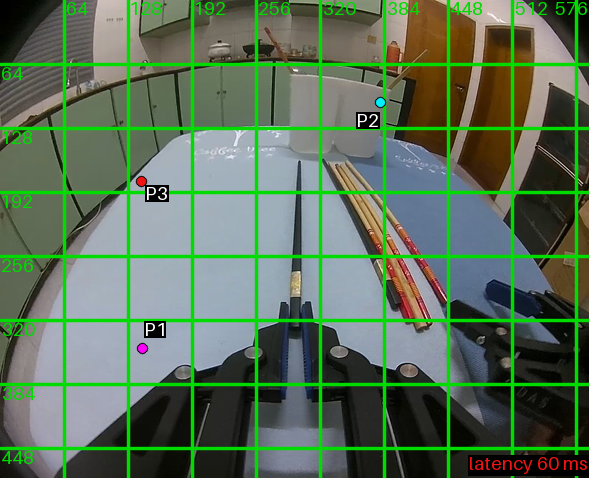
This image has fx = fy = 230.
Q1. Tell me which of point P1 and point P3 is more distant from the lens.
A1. point P3

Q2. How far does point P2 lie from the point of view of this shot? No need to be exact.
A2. about 262 mm

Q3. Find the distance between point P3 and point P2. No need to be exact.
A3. about 359 mm

